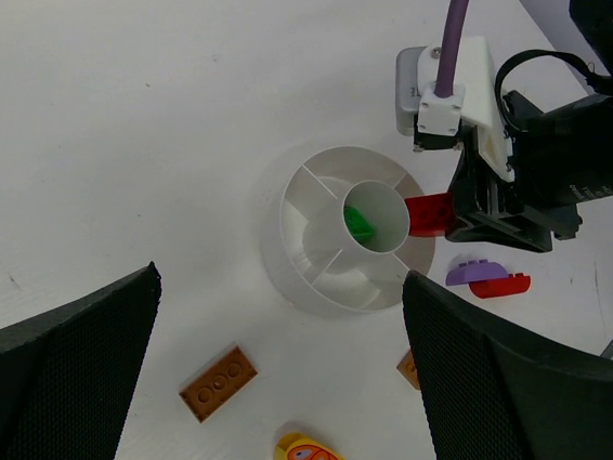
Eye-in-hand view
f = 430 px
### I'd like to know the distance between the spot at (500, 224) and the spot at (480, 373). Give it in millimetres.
202mm

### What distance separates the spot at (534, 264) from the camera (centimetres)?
54.4cm

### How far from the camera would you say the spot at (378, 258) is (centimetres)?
34.4cm

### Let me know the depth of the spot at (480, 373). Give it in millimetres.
87mm

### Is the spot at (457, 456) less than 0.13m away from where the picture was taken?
Yes

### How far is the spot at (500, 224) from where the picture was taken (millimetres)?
267mm

